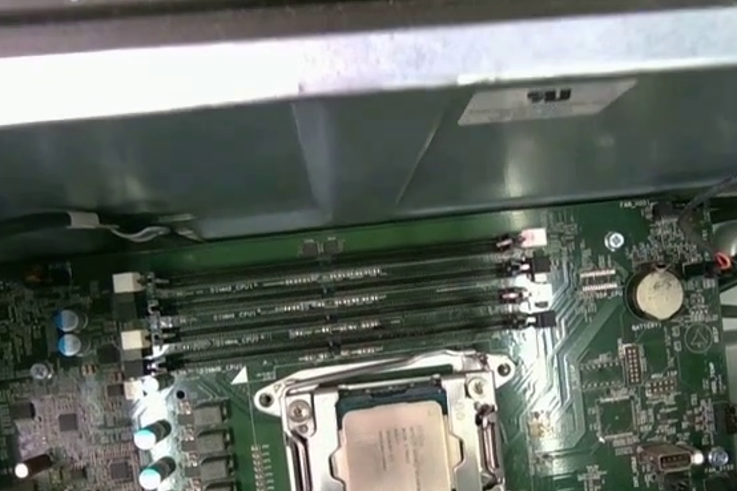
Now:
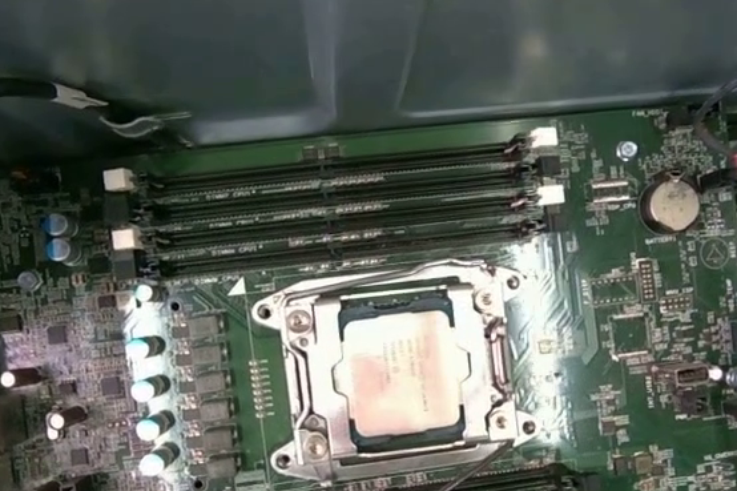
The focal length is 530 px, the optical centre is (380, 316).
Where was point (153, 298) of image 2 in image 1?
[160, 388]
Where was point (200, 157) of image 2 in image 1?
[205, 252]
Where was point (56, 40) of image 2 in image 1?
[72, 191]
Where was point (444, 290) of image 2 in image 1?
[438, 379]
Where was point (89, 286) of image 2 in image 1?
[99, 376]
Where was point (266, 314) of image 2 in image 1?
[268, 402]
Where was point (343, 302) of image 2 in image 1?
[341, 391]
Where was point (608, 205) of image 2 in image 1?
[596, 293]
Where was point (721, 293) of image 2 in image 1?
[704, 376]
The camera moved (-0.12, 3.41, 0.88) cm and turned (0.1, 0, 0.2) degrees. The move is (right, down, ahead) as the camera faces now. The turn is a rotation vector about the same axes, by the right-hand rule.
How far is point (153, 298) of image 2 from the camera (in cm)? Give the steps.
Match in image 1: (160, 388)
Lens distortion: small
Without the rotation = (160, 388) rotated by (-0.1, 0, -0.2) degrees = (160, 390)
Parallax in y = 390 - 298 = 92 px
Pixels from centre = 390 - 316 = 74 px
Depth = (focal length × move down - pixels from centre × move ahead) / parallax = (530 × 3.41 - 74 × 0.88) / 92 = (1807.3 - 65.12) / 92 = 1742.18 / 92 = 18.9 cm
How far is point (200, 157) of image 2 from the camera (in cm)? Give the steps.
Match in image 1: (205, 252)
Lens distortion: small
Without the rotation = (205, 252) rotated by (-0.1, 0, -0.2) degrees = (205, 254)
Parallax in y = 254 - 157 = 97 px
Pixels from centre = 254 - 316 = -62 px
Depth = (focal length × move down - pixels from centre × move ahead) / parallax = (530 × 3.41 - (-62) × 0.88) / 97 = (1807.3 - (-54.56)) / 97 = 1861.86 / 97 = 19.2 cm
